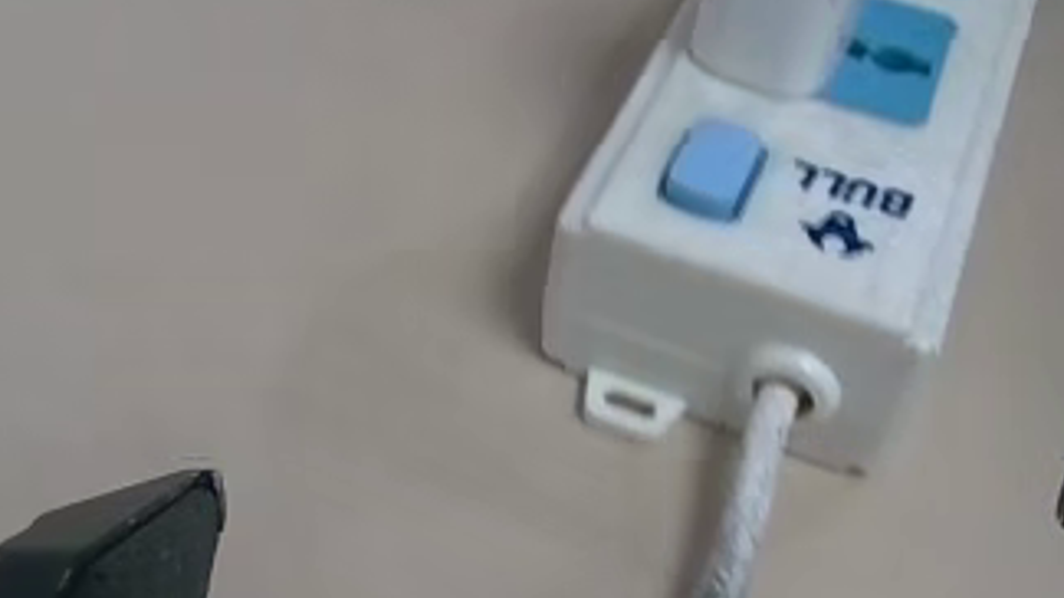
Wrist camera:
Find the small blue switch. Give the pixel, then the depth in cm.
(707, 172), 18.0 centimetres

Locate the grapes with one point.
Not in this picture.

